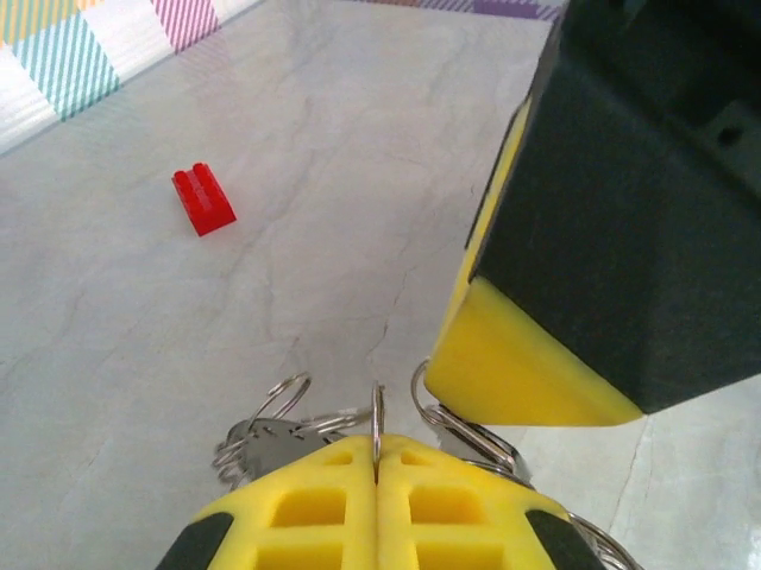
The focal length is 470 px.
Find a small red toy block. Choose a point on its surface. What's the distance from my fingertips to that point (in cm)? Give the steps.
Where the fingertips would meet: at (377, 463), depth ≈ 9.3 cm
Small red toy block: at (207, 207), depth ≈ 35.3 cm
Ahead = object depth - fingertip depth = 35.3 - 9.3 = 26.0 cm
Right of the fingertips ≈ -12.7 cm
Down from the fingertips ≈ -9.5 cm
Distance = sqrt(ahead^2 + right^2 + down^2) = sqrt(26.0^2 + (-12.7)^2 + (-9.5)^2) = 30.5 cm
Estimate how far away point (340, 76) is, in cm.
50.0
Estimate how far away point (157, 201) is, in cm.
39.5
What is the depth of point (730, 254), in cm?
6.1
